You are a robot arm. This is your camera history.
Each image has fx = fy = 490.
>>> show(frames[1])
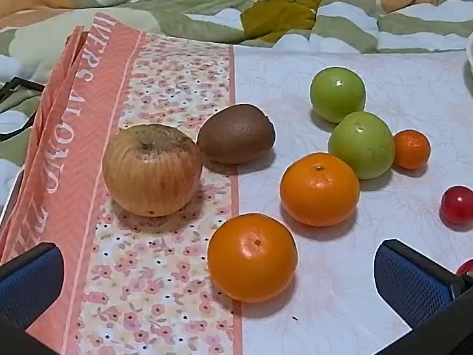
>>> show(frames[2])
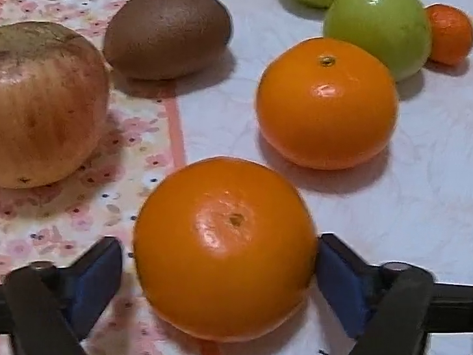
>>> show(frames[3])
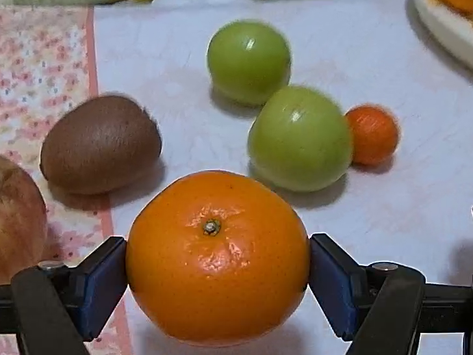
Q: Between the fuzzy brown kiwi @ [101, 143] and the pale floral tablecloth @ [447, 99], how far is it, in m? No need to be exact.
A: 0.25 m.
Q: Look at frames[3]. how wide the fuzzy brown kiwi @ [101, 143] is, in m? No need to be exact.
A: 0.06 m.
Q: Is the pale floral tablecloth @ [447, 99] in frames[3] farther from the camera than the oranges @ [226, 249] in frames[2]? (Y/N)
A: Y.
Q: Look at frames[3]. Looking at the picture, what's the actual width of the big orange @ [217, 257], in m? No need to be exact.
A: 0.05 m.
